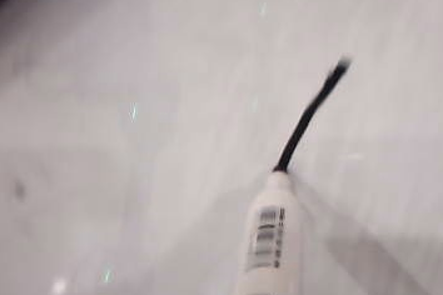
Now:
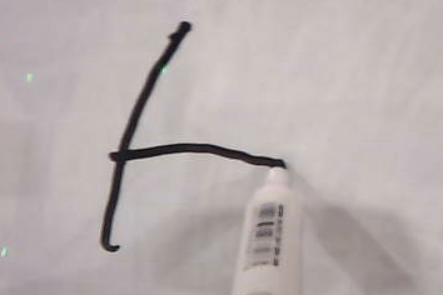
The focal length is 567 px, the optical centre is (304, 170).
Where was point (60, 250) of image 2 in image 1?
[202, 287]
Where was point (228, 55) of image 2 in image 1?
[386, 93]
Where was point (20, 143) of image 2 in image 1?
[172, 180]
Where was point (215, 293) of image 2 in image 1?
out of view
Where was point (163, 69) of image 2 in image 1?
[317, 108]
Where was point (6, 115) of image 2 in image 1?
[161, 153]
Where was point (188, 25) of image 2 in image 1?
[346, 63]
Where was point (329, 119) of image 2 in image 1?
out of view
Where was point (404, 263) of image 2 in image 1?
out of view
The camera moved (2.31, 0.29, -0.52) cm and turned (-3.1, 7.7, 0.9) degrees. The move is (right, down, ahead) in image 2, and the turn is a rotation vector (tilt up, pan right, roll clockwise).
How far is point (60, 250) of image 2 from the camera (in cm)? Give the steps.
Same point in image 1: (202, 287)
Lens distortion: small
Without the rotation = (202, 287) rotated by (3.1, -7.7, -0.9) degrees = (124, 261)
Shift in x = 124 − 60 = 64 px
Pixels from centre = 124 − 304 = -180 px
Depth = (focal length × move right − pixels from centre × move ahead) / shift = (567 × 2.31 − (-180) × (-0.52)) / 64 = (1309.77 − 93.6) / 64 = 1216.17 / 64 = 19.0 cm
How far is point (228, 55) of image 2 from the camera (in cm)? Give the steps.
Same point in image 1: (386, 93)
Lens distortion: small
Without the rotation = (386, 93) rotated by (3.1, -7.7, -0.9) degrees = (308, 62)
Shift in x = 308 − 228 = 80 px
Pixels from centre = 308 − 304 = 4 px
Depth = (focal length × move right − pixels from centre × move ahead) / shift = (567 × 2.31 − 4 × (-0.52)) / 80 = (1309.77 − (-2.08)) / 80 = 1311.85 / 80 = 16.4 cm
